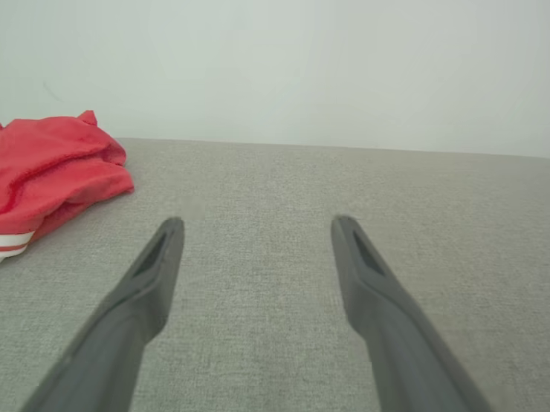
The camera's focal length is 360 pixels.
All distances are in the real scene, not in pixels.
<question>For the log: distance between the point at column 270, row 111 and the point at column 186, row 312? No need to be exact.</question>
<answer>47 centimeters</answer>
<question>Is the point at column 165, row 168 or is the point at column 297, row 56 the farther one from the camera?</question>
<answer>the point at column 297, row 56</answer>
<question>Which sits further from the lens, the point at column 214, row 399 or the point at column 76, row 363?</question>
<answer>the point at column 214, row 399</answer>
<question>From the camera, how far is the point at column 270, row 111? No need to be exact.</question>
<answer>63 centimeters</answer>
